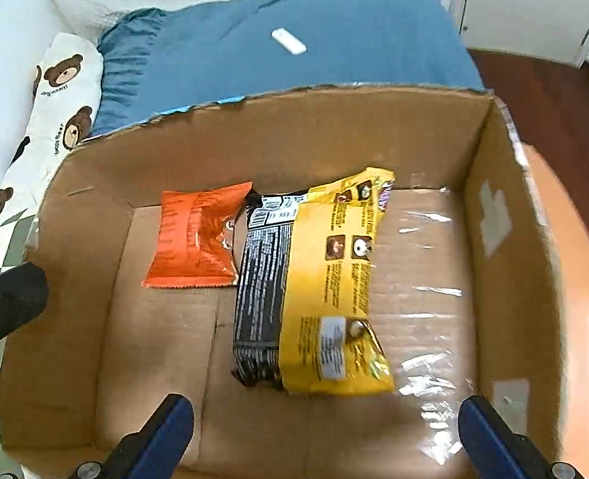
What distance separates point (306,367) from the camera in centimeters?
20.2
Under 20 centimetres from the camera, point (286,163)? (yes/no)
no
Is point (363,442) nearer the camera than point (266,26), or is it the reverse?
point (363,442)
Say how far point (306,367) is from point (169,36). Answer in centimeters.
131.1
